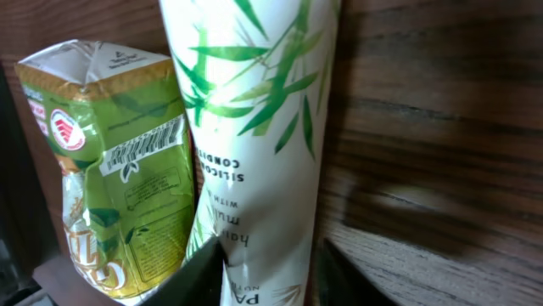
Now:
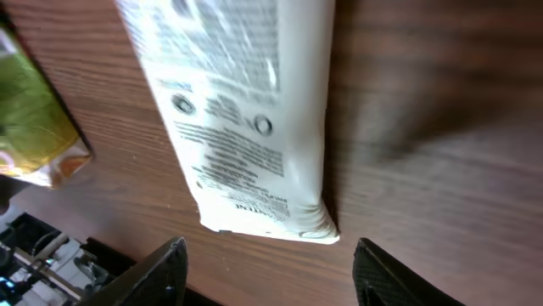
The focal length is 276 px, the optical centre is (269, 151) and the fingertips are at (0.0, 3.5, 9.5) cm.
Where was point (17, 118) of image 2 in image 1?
[151, 221]
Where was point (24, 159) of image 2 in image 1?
[136, 277]
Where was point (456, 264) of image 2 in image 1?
out of view
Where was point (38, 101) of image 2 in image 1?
[178, 202]
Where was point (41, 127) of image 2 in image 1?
[168, 236]
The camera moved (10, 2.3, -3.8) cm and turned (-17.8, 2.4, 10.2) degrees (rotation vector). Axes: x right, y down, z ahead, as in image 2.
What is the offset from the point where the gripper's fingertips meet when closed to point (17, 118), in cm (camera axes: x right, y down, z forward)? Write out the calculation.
In image 1: (151, 221)
Lens distortion: small
Without the rotation = (151, 221) rotated by (17.8, -2.4, -10.2) degrees = (149, 155)
Parallax in x = 149 − 17 = 132 px
Pixels from centre = 149 − 269 = -120 px
Depth = (focal length × move right − pixels from centre × move ahead) ÷ parallax = (276 × 10 − (-120) × (-3.8)) ÷ 132 = (2760 − 456) ÷ 132 = 2304 ÷ 132 = 17.5 cm
Right of the camera ≈ -16.2 cm
Down from the camera ≈ -2.1 cm
From the fingertips = (right, down, depth) − fingertips = (-16.2, -2.1, 17.5) − (0.0, 3.5, 9.5) = (-16.2, -5.6, 8.0) cm
Between the fingers? no
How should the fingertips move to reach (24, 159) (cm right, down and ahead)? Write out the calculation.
In image 1: (136, 277)
Lens distortion: small
Without the rotation = (136, 277) rotated by (17.8, -2.4, -10.2) degrees = (151, 206)
Parallax in x = 151 − 24 = 127 px
Pixels from centre = 151 − 269 = -118 px
Depth = (focal length × move right − pixels from centre × move ahead) ÷ parallax = (276 × 10 − (-118) × (-3.8)) ÷ 127 = (2760 − 448.4) ÷ 127 = 2311.6 ÷ 127 = 18.2 cm
Right of the camera ≈ -16.4 cm
Down from the camera ≈ 0.5 cm
From the fingertips = (right, down, depth) − fingertips = (-16.4, 0.5, 18.2) − (0.0, 3.5, 9.5) = (-16.4, -3.0, 8.7) cm
Between the fingers? no
